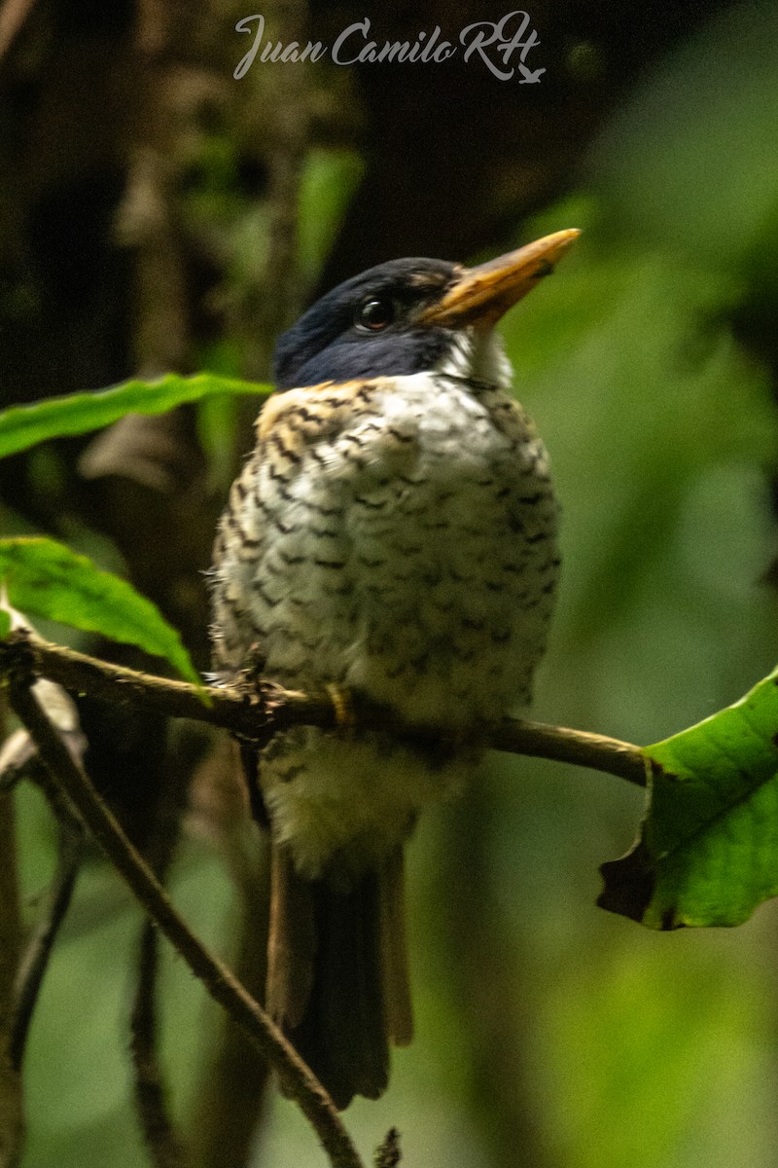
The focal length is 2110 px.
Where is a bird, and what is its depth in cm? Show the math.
Position in the image: (379, 614)
Opposite edges: (337, 1105), (428, 264)
Size in the image = √((428 - 337)² + (1105 - 264)²) = 846 px
Real size ≈ 20.0 cm
Distance = focal length · real size / size in the image = 2110 · 20.0 / 846 = 49.9 cm
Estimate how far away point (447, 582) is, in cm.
50.0
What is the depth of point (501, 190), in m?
0.49
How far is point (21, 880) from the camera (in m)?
0.56
